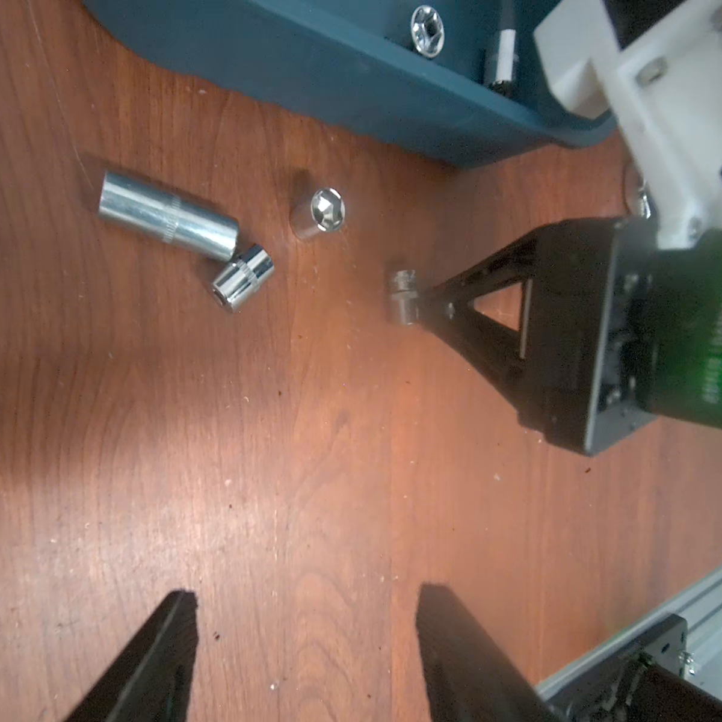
Question: Suppose a detector swapped the horizontal pixel positions of the long socket located at x=168, y=215 and the small socket located at x=402, y=296, with x growing rightward. Would the x-value it gives the long socket located at x=168, y=215 be too large or too small?
Answer: too large

Question: From the viewpoint of someone standing in front of the camera but facing toward the lens, on which side, right or left, does the long socket located at x=168, y=215 sit relative to the upright socket located at x=321, y=212?
Answer: right

Question: Using pixel coordinates with the origin at the top-left corner, does the small socket located at x=402, y=296 have a smaller x value than the short socket located at x=243, y=278?
Answer: no

Question: Which image half, left or right, should the arm drop a lid in so it shares a side with the short socket located at x=243, y=278?
Answer: left

